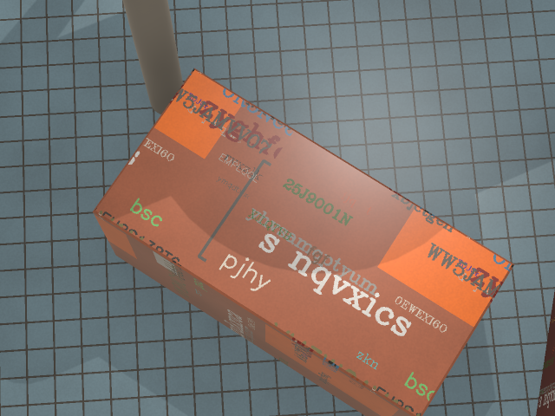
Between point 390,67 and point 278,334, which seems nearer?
point 278,334

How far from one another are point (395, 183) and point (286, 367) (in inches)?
3.48

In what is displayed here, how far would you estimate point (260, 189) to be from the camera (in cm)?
43.7

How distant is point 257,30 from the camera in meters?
0.529

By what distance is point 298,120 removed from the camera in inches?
20.43

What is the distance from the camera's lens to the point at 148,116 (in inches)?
20.43

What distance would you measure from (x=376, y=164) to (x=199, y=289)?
0.350 ft

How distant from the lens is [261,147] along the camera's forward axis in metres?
0.441

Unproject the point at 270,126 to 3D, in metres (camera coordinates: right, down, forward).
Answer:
(-0.003, -0.029, 0.443)

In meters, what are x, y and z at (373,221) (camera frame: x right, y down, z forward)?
(0.033, 0.005, 0.434)

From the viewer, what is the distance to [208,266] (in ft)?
1.410

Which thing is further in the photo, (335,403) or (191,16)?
(191,16)

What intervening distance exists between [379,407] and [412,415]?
0.029 m

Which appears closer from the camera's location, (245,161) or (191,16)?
(245,161)

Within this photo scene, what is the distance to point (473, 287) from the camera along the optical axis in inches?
16.87

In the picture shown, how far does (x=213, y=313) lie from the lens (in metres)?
0.483

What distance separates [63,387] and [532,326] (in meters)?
0.187
